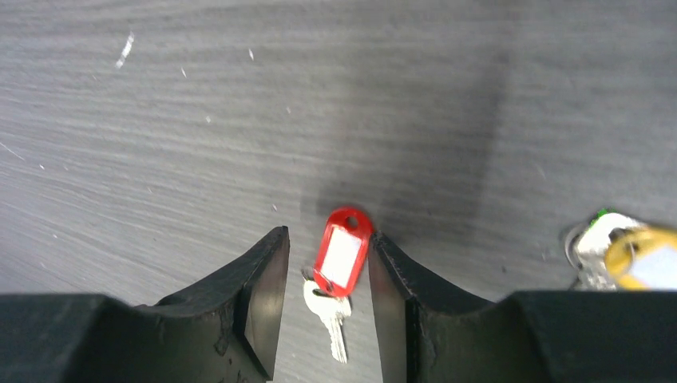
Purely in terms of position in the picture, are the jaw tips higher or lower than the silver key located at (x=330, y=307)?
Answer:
Higher.
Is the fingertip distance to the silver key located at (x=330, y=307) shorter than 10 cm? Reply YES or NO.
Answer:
YES
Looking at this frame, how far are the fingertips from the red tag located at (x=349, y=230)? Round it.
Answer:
1 cm.
